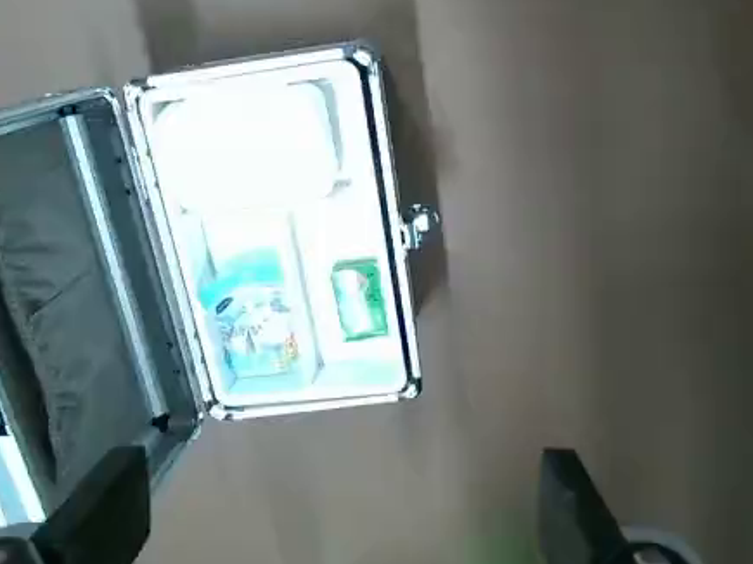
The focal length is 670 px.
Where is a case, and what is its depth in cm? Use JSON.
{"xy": [148, 258], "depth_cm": 46.8}
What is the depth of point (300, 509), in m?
0.682
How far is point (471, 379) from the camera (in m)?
0.630
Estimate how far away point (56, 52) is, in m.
0.538
